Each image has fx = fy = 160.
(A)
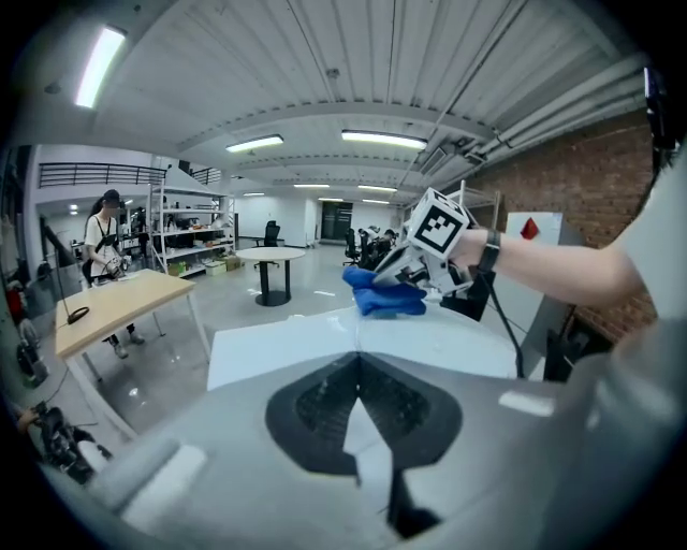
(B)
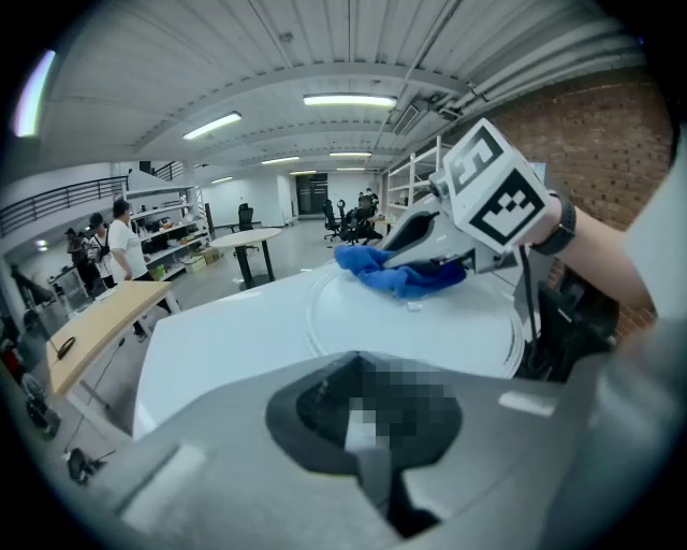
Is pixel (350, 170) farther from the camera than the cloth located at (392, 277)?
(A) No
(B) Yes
B

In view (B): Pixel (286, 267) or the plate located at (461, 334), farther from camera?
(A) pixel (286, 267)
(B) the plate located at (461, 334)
A

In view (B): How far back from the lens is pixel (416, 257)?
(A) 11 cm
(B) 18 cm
B

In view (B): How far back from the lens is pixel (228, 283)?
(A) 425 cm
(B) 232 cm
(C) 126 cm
B

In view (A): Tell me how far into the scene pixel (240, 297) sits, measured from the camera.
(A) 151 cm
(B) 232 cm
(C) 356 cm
B

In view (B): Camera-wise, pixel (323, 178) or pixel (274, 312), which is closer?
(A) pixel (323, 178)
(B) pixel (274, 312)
B

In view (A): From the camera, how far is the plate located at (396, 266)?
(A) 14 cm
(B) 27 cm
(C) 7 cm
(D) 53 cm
B

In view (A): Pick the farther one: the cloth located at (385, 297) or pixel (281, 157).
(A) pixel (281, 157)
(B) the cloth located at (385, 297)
A

